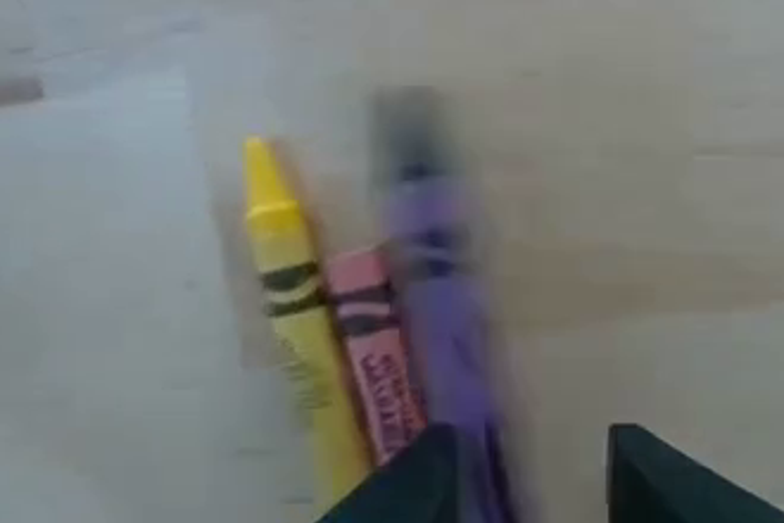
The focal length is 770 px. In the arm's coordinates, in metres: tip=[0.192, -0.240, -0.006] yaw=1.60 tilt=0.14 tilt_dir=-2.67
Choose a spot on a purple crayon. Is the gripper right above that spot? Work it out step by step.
Purple crayon: pixel (435, 288)
Where the gripper would land: (540, 442)
Offset right in the image ≈ -0.015 m
Offset up in the image ≈ 0.024 m
Image right, in the arm's axes = (cos(yaw), sin(yaw)) = (cos(1.60), sin(1.60)) = (-0.029, 1.000)
Image up, in the arm's axes = (-sin(yaw), cos(yaw)) = (-1.000, -0.029)
Move = offset right × image right + offset up × image up = -0.015 × (-0.029, 1.000) + 0.024 × (-1.000, -0.029) = (-0.024, -0.016) m
New position = tip + move = (0.192, -0.240) + (-0.024, -0.016) = (0.168, -0.256) m
Distance to move = √((-0.024)² + (-0.016)²) = 0.029 m
Lined up (within 0.02 m)? 0.029 ≥ 0.02, so no
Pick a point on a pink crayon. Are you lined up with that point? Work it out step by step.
Pink crayon: pixel (357, 267)
Where the gripper would land: (540, 442)
Offset right in the image ≈ -0.026 m
Offset up in the image ≈ 0.027 m
Image right, in the arm's axes = (cos(yaw), sin(yaw)) = (cos(1.60), sin(1.60)) = (-0.029, 1.000)
Image up, in the arm's axes = (-sin(yaw), cos(yaw)) = (-1.000, -0.029)
Move = offset right × image right + offset up × image up = -0.026 × (-0.029, 1.000) + 0.027 × (-1.000, -0.029) = (-0.026, -0.027) m
New position = tip + move = (0.192, -0.240) + (-0.026, -0.027) = (0.166, -0.267) m
Distance to move = √((-0.026)² + (-0.027)²) = 0.037 m
Lined up (within 0.02 m)? 0.037 ≥ 0.02, so no
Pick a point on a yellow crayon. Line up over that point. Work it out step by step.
Yellow crayon: pixel (272, 219)
Where the gripper would land: (540, 442)
Offset right in the image ≈ -0.038 m
Offset up in the image ≈ 0.034 m
Image right, in the arm's axes = (cos(yaw), sin(yaw)) = (cos(1.60), sin(1.60)) = (-0.029, 1.000)
Image up, in the arm's axes = (-sin(yaw), cos(yaw)) = (-1.000, -0.029)
Move = offset right × image right + offset up × image up = -0.038 × (-0.029, 1.000) + 0.034 × (-1.000, -0.029) = (-0.033, -0.039) m
New position = tip + move = (0.192, -0.240) + (-0.033, -0.039) = (0.159, -0.279) m
Distance to move = √((-0.033)² + (-0.039)²) = 0.051 m
Lined up already (within 0.02 m)? 0.051 ≥ 0.02, so no
